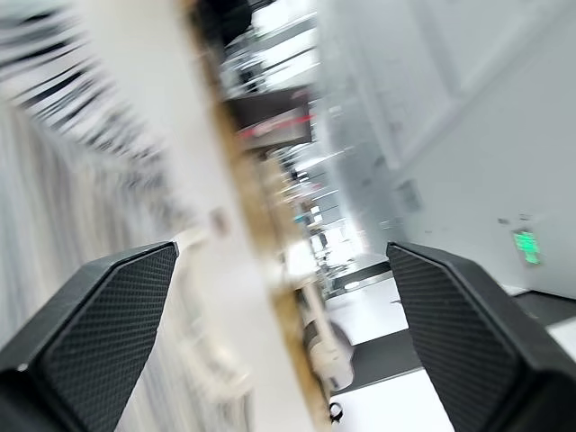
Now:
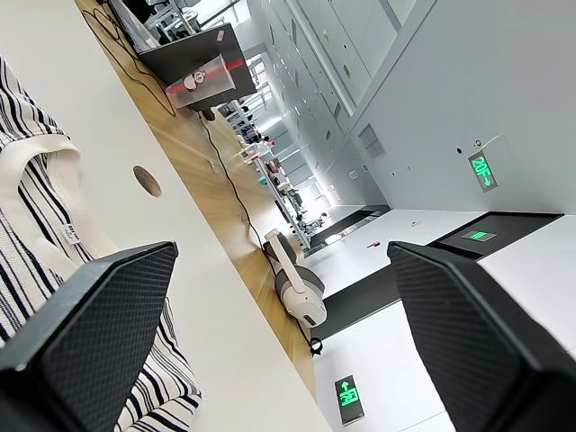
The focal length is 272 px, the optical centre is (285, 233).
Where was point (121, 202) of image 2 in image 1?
[199, 247]
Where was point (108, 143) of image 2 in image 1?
[194, 187]
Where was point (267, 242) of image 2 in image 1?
[300, 289]
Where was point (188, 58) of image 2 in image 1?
[262, 108]
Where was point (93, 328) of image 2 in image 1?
on the gripper
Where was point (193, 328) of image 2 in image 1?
[239, 385]
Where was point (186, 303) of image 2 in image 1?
[236, 357]
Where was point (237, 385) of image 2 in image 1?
out of view
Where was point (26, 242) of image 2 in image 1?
hidden
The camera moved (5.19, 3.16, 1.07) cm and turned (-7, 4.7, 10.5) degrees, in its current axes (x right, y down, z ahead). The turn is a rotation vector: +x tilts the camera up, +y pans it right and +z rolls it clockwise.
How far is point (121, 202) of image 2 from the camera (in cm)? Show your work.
Same point in image 1: (199, 247)
Lens distortion: small
With the camera's turn undone = (199, 247) rotated by (7, -4.7, -10.5) degrees = (175, 232)
Disparity in x = 175 - 121 = 54 px
Pixels from centre = 175 - 285 = -110 px
Depth = (focal length * move right - pixels from centre * move ahead) / disparity = (272 * 5.19 - (-110) * 1.07) / 54 = (1411.68 - (-117.7)) / 54 = 1529.38 / 54 = 28.3 cm
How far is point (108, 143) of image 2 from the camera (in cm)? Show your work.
Same point in image 1: (194, 187)
Lens distortion: small
With the camera's turn undone = (194, 187) rotated by (7, -4.7, -10.5) degrees = (155, 171)
Disparity in x = 155 - 108 = 47 px
Pixels from centre = 155 - 285 = -130 px
Depth = (focal length * move right - pixels from centre * move ahead) / disparity = (272 * 5.19 - (-130) * 1.07) / 47 = (1411.68 - (-139.1)) / 47 = 1550.78 / 47 = 33.0 cm
